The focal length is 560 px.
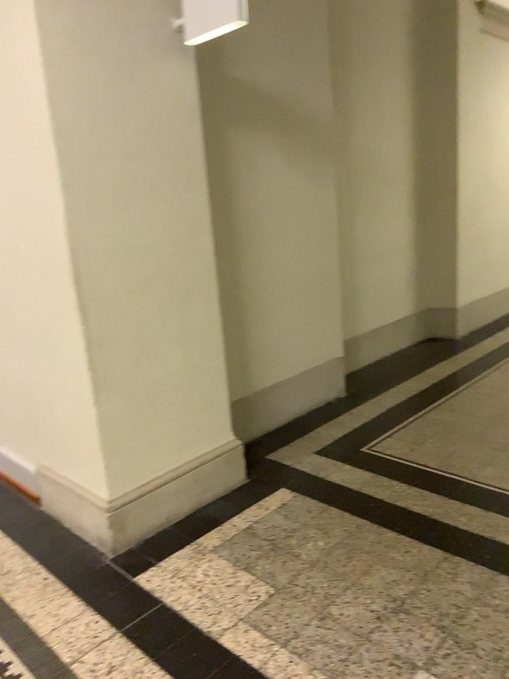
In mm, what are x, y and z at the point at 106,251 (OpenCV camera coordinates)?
(-628, -359, 2371)

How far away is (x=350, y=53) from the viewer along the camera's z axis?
4320 mm

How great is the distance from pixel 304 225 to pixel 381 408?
1.36 metres

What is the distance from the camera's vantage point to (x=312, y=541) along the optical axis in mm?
2500

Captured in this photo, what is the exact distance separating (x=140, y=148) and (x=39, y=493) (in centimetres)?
187

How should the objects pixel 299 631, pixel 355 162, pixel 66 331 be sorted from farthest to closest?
1. pixel 355 162
2. pixel 66 331
3. pixel 299 631

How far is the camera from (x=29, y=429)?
298cm

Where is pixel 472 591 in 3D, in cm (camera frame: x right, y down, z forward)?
(81, 95, 211)

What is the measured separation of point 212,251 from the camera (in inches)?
116

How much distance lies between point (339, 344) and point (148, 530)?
84.8 inches

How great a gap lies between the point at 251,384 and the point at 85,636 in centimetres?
182

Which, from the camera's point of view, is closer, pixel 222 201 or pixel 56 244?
pixel 56 244

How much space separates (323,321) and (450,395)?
109 cm

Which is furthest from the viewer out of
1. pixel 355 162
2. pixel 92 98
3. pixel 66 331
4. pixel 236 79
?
pixel 355 162

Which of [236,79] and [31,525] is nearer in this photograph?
[31,525]

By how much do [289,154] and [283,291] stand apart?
2.87ft

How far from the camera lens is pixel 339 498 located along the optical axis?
2811mm

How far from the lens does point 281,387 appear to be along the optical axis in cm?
377

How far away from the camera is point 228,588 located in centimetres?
222

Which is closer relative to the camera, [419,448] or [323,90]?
[419,448]

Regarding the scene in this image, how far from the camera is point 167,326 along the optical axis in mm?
2643

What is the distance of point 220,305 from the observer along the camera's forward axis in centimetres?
332

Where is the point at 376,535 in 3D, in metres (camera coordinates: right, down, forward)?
(0.54, 0.88, 2.50)
